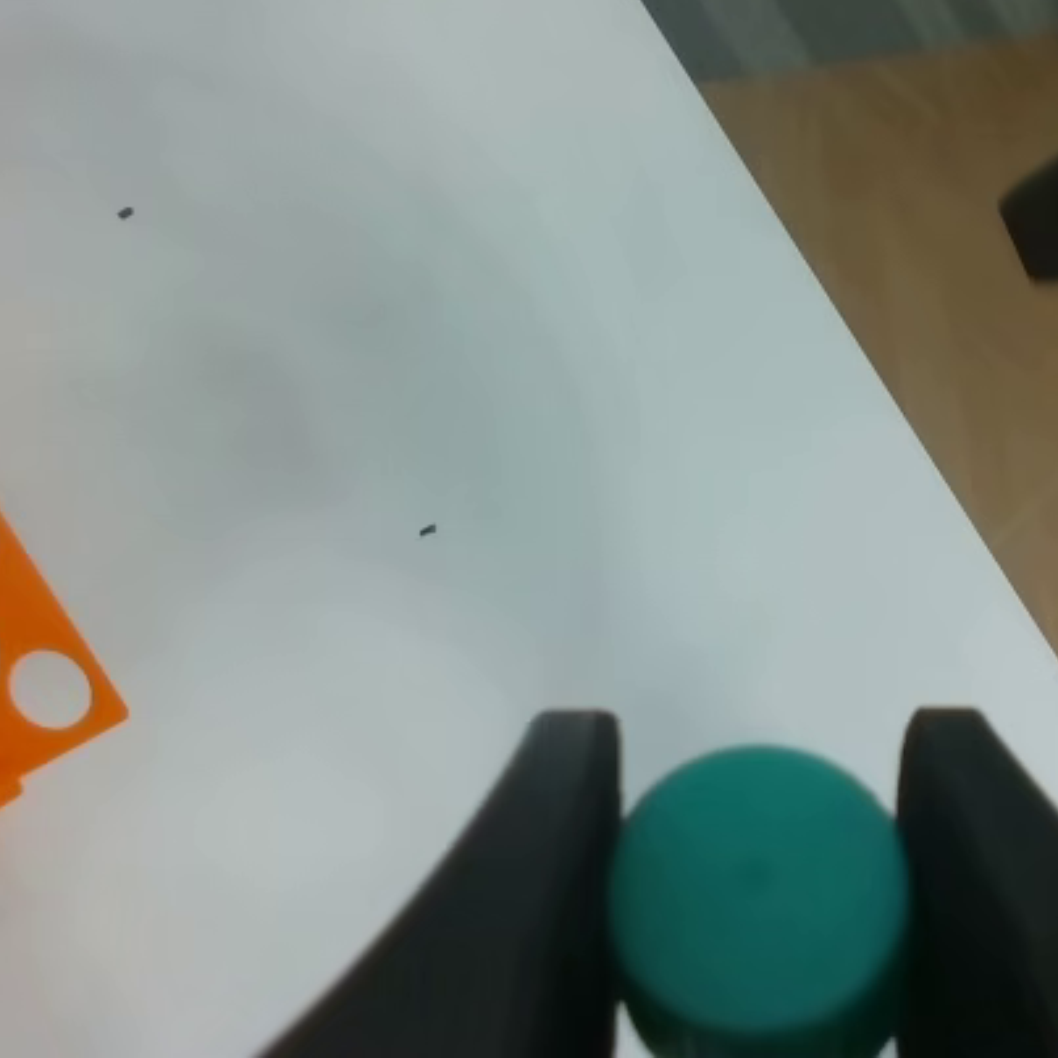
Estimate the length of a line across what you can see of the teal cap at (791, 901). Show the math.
Actual size ≈ 2.0 cm
Opposite edges: (610, 901), (907, 901)
Apparent size = 907 - 610 = 297 px
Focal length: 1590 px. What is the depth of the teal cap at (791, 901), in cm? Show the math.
Distance from the camera = focal length · actual size / apparent size = 1590 · 2.0 / 297 = 10.7 cm
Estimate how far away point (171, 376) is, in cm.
41.9
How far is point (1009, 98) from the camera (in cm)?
335.2
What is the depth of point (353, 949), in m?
0.377
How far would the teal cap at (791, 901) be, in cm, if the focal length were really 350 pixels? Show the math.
Distance from the camera = focal length · actual size / apparent size = 350 · 2.0 / 297 = 2.4 cm
